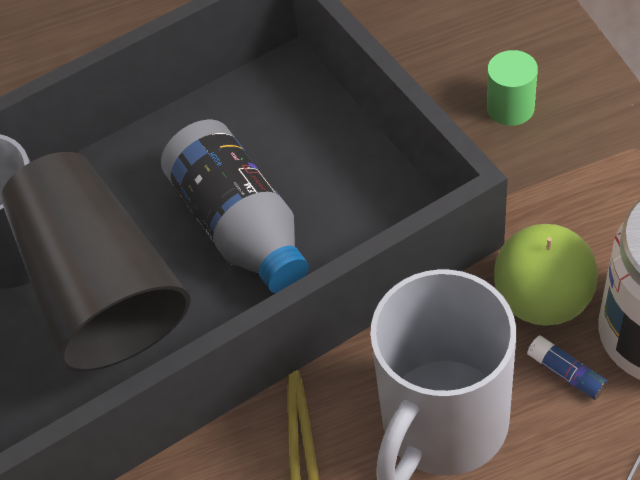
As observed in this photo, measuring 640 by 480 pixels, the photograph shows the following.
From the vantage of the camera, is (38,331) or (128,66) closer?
(38,331)

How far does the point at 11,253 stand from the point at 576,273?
36.4 centimetres

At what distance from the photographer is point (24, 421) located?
2.346ft

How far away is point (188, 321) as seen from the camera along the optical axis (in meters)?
0.744

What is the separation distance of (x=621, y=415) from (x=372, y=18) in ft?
1.233

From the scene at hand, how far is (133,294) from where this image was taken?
62.0cm

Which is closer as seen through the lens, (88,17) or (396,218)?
(396,218)

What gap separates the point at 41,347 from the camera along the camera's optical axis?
0.745 metres

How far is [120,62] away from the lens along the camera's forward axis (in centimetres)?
79.8

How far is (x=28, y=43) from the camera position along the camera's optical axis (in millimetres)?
912

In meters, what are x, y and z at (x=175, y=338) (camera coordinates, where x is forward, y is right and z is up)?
(0.738, -0.094, -0.064)

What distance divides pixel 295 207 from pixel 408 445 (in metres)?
0.208

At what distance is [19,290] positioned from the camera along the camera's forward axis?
772 millimetres

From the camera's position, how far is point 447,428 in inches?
24.18

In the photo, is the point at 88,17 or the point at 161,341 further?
the point at 88,17

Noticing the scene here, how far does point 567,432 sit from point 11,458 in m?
0.323

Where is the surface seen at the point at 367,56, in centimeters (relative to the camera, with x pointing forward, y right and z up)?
(76.6, 3.2, 12.5)
